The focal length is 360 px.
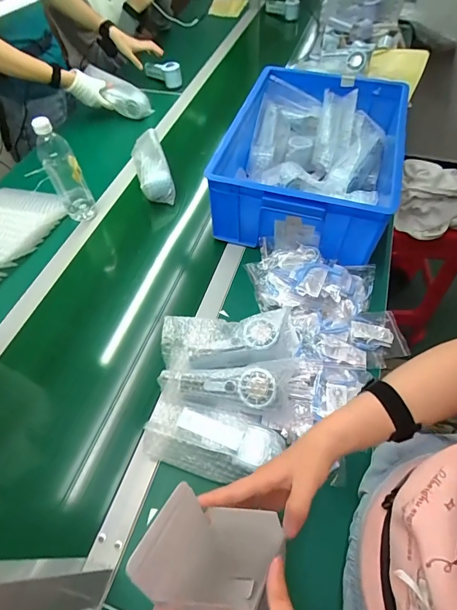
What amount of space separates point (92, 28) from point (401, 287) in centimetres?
155.3

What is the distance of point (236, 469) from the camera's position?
0.478m

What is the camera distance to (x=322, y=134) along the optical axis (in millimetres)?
852

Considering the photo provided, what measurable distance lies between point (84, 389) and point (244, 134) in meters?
0.854

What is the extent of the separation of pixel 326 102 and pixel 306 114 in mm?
51

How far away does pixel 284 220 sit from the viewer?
2.252ft

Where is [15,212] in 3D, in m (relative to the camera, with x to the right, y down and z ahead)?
(-0.461, -0.199, 0.769)

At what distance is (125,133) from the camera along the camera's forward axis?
1.113 metres

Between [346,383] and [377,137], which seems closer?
[346,383]

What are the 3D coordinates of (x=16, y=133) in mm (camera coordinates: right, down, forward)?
(-636, -516, 1072)

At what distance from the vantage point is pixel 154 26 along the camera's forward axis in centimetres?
134.4

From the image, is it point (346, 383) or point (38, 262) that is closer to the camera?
point (346, 383)

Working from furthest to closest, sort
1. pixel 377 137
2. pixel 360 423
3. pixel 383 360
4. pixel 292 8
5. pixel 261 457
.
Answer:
1. pixel 292 8
2. pixel 377 137
3. pixel 383 360
4. pixel 261 457
5. pixel 360 423

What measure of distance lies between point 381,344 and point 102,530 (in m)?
0.519

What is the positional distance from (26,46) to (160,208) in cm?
58.5

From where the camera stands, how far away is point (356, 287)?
0.680m

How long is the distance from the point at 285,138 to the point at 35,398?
85.4cm

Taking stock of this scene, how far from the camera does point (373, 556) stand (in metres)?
0.359

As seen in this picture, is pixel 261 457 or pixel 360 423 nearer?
pixel 360 423

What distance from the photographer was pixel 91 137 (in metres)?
1.098

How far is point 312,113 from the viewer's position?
34.55 inches

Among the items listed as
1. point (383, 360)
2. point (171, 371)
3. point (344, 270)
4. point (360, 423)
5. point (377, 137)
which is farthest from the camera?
point (377, 137)

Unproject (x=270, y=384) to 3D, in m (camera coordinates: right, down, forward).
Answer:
(0.061, 0.115, 0.517)
